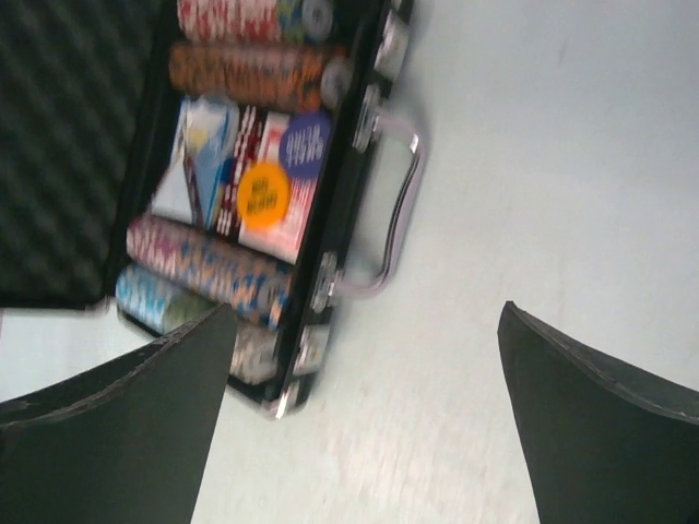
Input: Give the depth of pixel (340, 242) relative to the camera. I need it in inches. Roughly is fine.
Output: Approx. 12 inches.
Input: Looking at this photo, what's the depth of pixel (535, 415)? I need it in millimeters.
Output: Approx. 113 millimeters.
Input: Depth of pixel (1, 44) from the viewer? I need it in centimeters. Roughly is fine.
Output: Approx. 34 centimeters.
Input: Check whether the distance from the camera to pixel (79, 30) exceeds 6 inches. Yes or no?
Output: Yes.
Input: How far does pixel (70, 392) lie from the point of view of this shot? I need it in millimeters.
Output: Approx. 82 millimeters.
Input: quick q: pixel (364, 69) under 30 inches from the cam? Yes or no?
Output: Yes.
